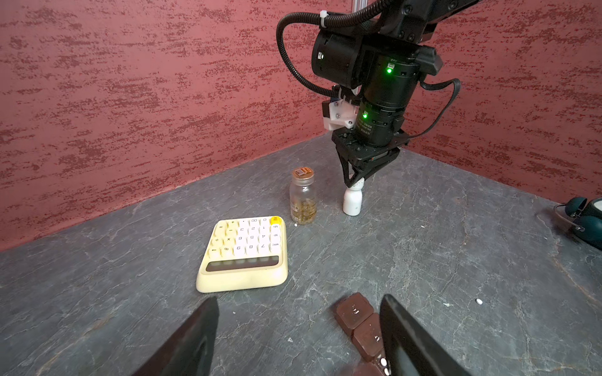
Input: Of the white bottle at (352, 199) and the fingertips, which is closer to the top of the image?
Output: the white bottle at (352, 199)
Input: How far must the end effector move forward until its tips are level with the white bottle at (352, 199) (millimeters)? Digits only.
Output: 286
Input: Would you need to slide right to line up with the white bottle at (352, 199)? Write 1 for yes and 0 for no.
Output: 1
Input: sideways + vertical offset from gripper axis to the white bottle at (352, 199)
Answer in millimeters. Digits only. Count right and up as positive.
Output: 105, -111
